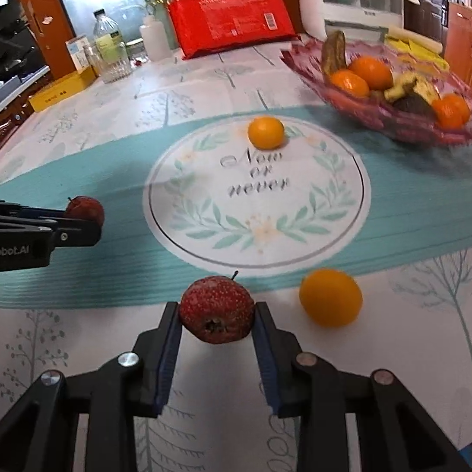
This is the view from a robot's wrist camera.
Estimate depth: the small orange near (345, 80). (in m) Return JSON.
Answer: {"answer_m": 0.188}
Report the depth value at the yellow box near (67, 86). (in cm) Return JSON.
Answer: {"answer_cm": 52.4}
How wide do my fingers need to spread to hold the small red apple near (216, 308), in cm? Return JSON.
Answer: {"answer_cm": 3.1}
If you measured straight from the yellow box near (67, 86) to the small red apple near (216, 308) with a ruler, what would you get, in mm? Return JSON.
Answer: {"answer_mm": 716}
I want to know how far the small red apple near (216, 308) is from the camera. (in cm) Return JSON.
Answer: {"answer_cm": 10.4}
